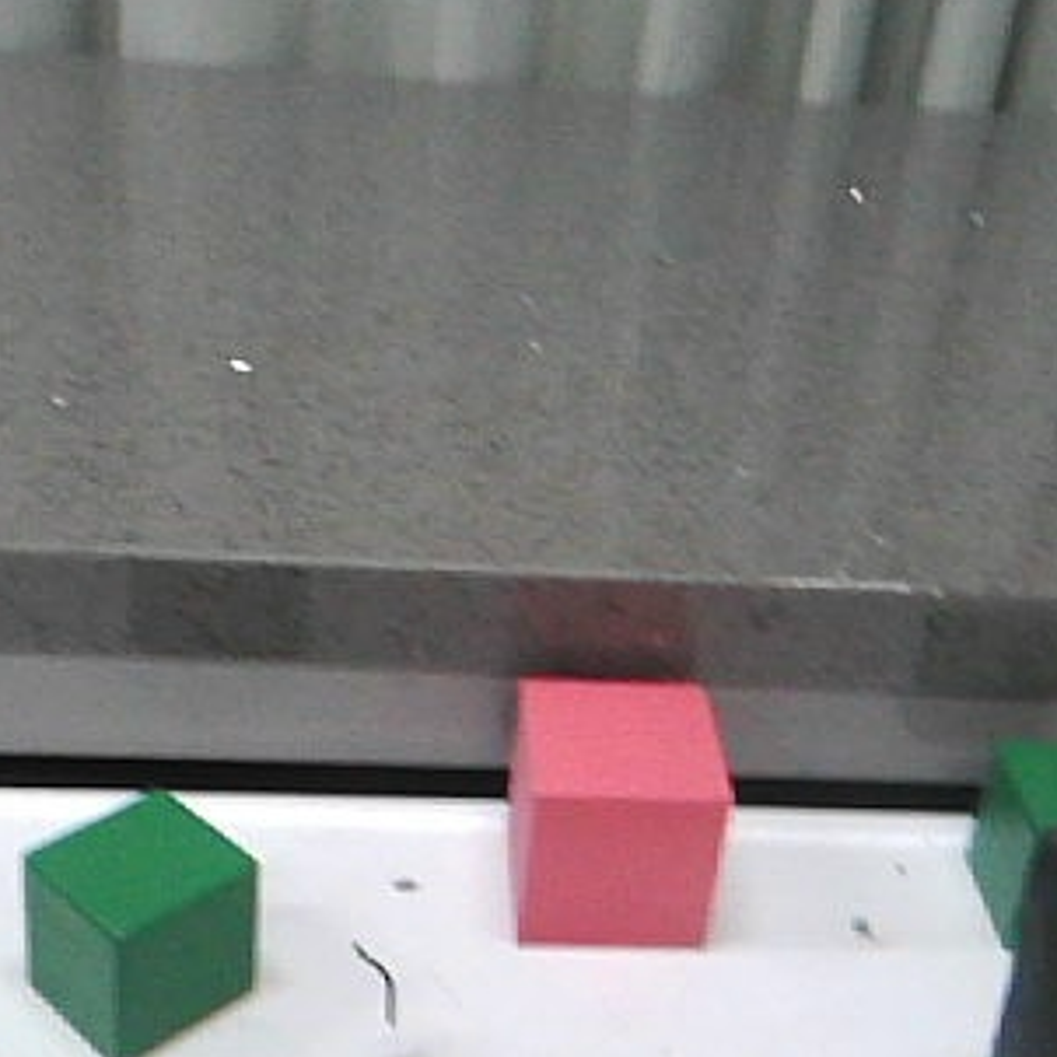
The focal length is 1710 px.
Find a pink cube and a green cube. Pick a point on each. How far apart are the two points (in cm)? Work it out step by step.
Pink cube: pixel (621, 789), depth ≈ 50.1 cm
Green cube: pixel (148, 894), depth ≈ 46.5 cm
Gap in the image plane ≈ 13.3 cm
Depth gap = 50.1 − 46.5 = 3.6 cm
Straight-line distance = √(gap in the image plane² + depth gap²) = √(13.3² + 3.6²) = 13.8 cm
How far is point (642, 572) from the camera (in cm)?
54.7
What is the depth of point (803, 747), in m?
0.582
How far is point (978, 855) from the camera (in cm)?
56.5
